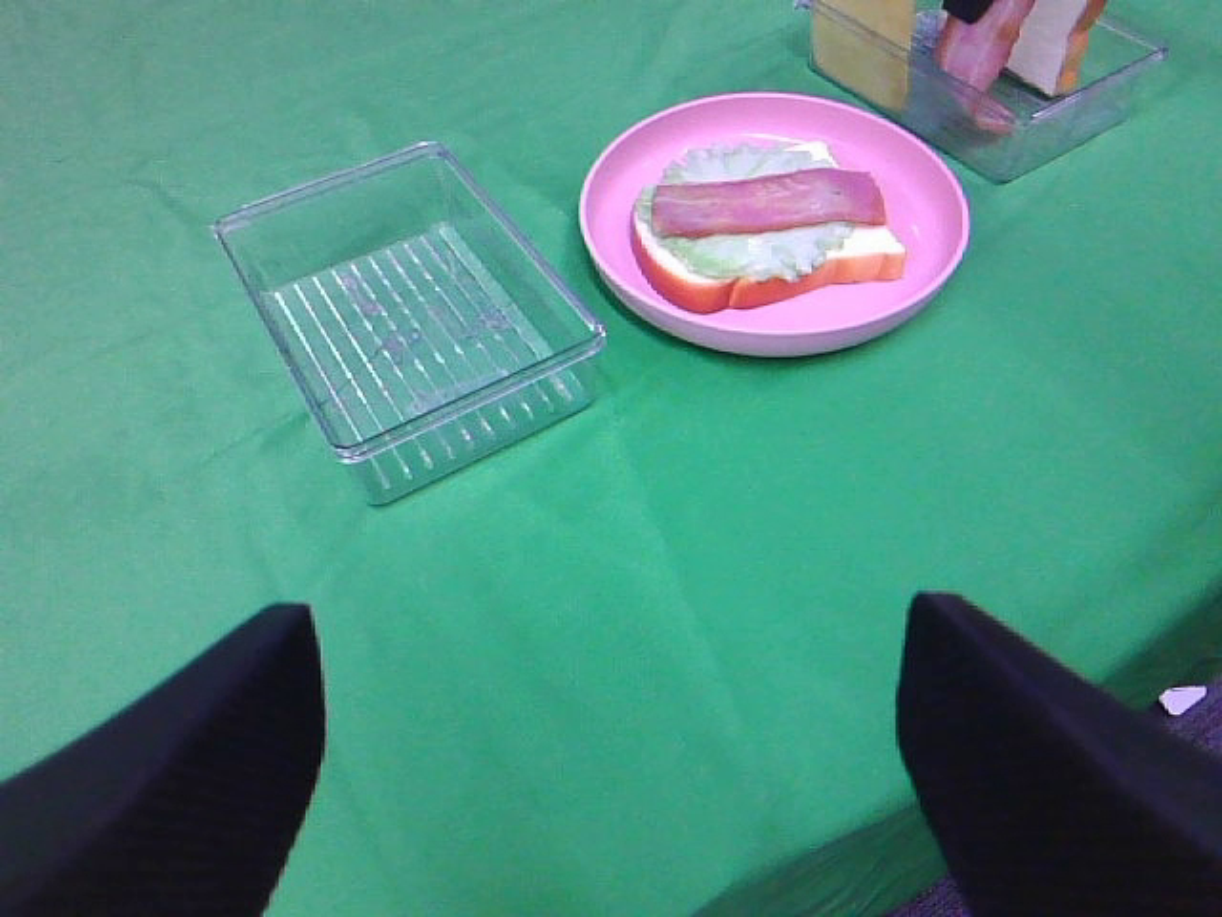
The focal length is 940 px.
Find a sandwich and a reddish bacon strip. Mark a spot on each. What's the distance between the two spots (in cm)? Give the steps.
Sandwich: pixel (749, 224), depth ≈ 50.9 cm
Reddish bacon strip: pixel (812, 195), depth ≈ 51.6 cm
Difference in the image plane ≈ 3.9 cm
Depth difference = 51.6 − 50.9 = 0.7 cm
Straight-line distance = √(difference in the image plane² + depth difference²) = √(3.9² + 0.7²) = 4.0 cm
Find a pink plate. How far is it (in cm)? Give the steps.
Position in the image: (825, 319)
Opposite edges: (581, 224), (969, 224)
Apparent span = 969 − 581 = 388 px
Real span ≈ 20.7 cm
Distance = focal length × real span / apparent span = 940 × 20.7 / 388 = 50.1 cm
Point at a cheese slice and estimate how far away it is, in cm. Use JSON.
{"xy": [863, 58], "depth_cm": 61.1}
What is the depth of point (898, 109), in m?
0.610
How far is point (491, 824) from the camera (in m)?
0.344
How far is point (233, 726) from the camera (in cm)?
9.4
